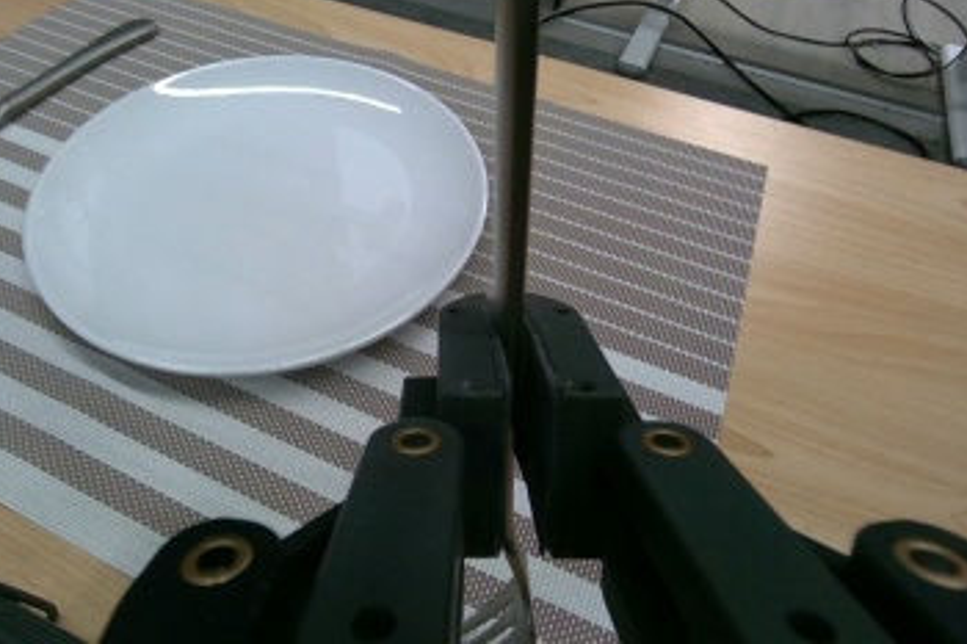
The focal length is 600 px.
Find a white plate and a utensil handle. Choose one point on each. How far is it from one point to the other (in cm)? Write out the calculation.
White plate: at (255, 211), depth ≈ 28.0 cm
Utensil handle: at (133, 31), depth ≈ 36.6 cm
Difference across the image ≈ 16.2 cm
Depth difference = 36.6 - 28.0 = 8.6 cm
Total distance = √(difference across the image² + depth difference²) = √(16.2² + 8.6²) = 18.3 cm
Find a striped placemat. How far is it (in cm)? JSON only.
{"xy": [125, 451], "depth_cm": 21.4}
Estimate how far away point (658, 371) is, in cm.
24.2
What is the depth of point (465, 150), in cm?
29.2
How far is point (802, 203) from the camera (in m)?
0.304
